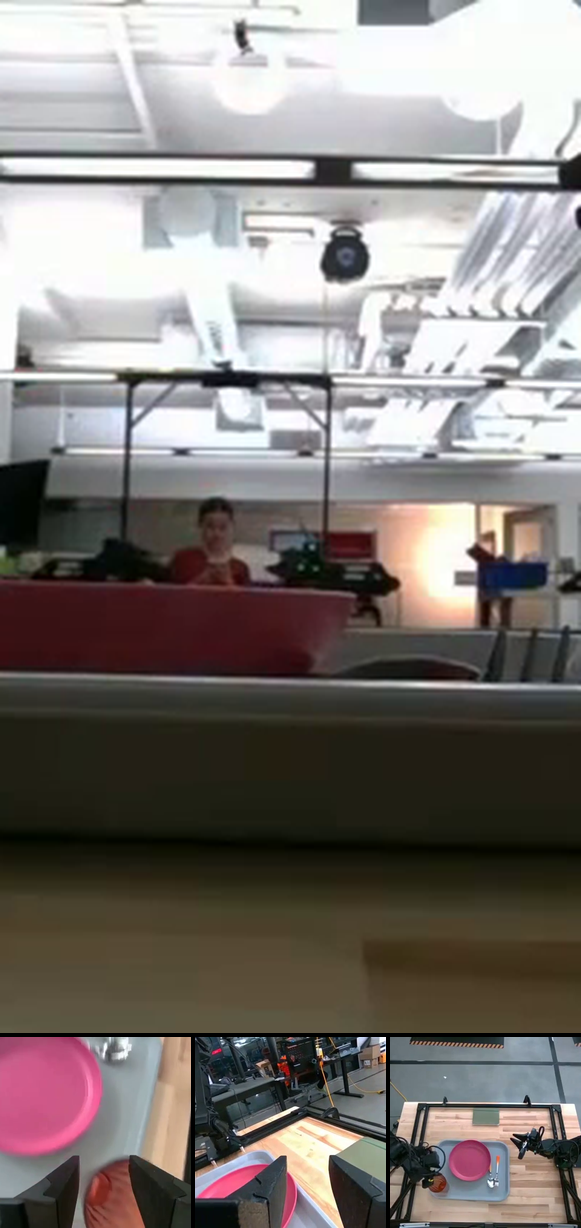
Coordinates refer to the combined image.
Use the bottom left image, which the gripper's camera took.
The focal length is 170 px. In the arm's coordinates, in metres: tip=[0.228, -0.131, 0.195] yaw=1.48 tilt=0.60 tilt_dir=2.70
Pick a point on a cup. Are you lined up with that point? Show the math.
Cup: pixel (108, 1193)
Going straight down, the gripper lands at: (72, 1168)
Error right in the image ~ 0.061 m
Error up in the image ~ -0.041 m
Image right, in the arm's axes = (cos(yaw), sin(yaw)) = (cos(1.48), sin(1.48)) = (0.091, 0.996)
Image up, in the arm's axes = (-sin(yaw), cos(yaw)) = (-0.996, 0.091)
Move = error right * image right + error up * image up = 0.061 * (0.091, 0.996) + (-0.041) * (-0.996, 0.091) = (0.046, 0.057) m
New position = tip + move = (0.228, -0.131) + (0.046, 0.057) = (0.274, -0.074) m
Length of the move = sqrt(0.046**2 + 0.057**2) = 0.073 m
Lined up (within 0.02 m)? 0.073 >= 0.02, so no
